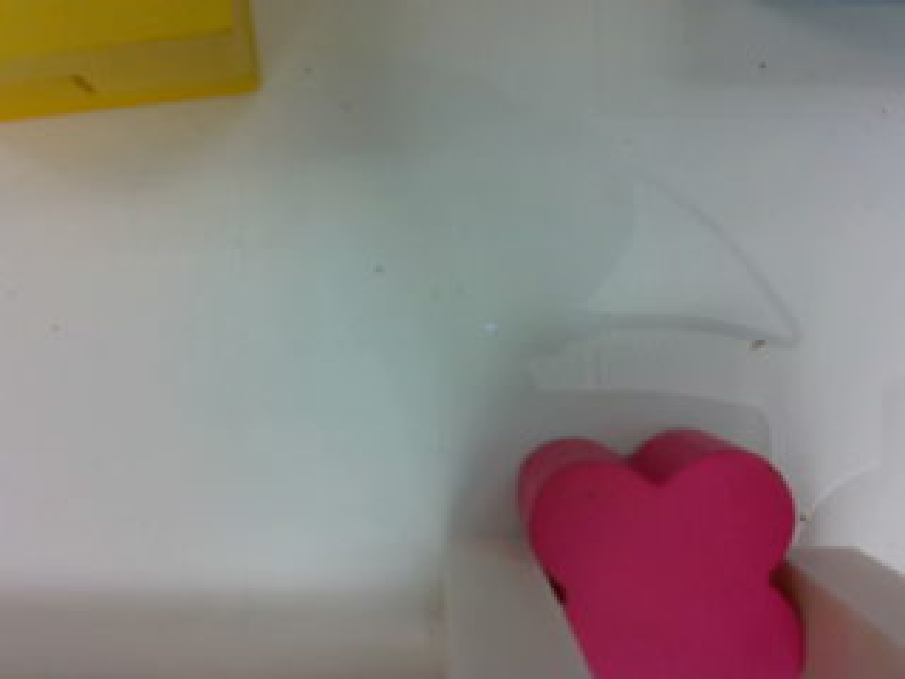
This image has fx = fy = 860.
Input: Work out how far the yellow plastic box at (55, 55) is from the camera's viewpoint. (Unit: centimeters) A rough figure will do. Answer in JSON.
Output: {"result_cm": 12}
